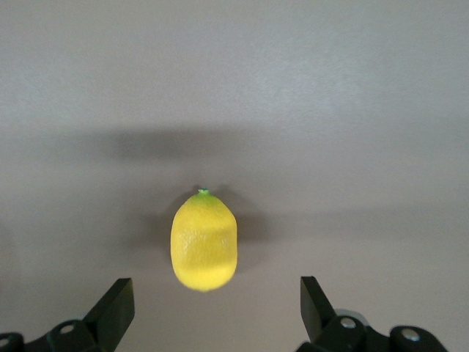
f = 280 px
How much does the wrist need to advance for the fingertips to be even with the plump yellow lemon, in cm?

approximately 6.1 cm

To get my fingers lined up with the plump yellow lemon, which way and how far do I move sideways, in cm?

left by 1.4 cm

